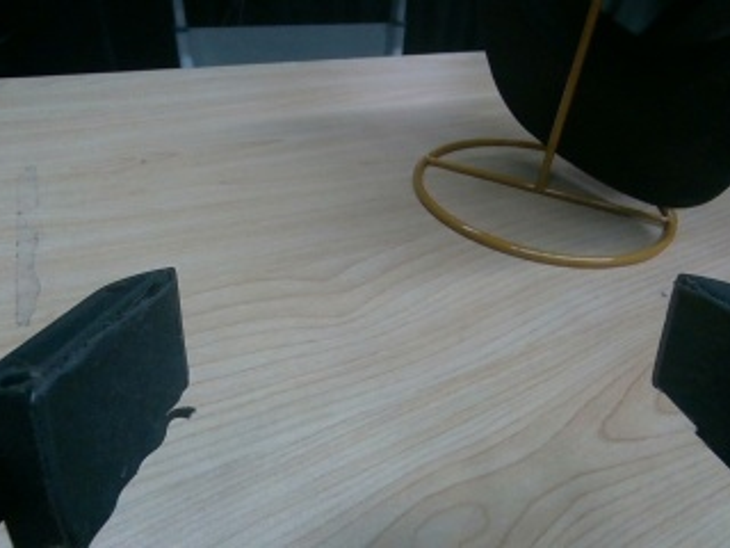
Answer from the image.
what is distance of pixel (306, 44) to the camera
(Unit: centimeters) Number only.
173.6
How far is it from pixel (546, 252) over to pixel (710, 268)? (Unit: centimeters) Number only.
9.0
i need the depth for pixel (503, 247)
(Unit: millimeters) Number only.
257
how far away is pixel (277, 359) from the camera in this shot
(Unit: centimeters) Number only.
19.0
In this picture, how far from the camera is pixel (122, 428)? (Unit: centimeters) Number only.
7.3
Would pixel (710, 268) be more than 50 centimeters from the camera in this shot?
no
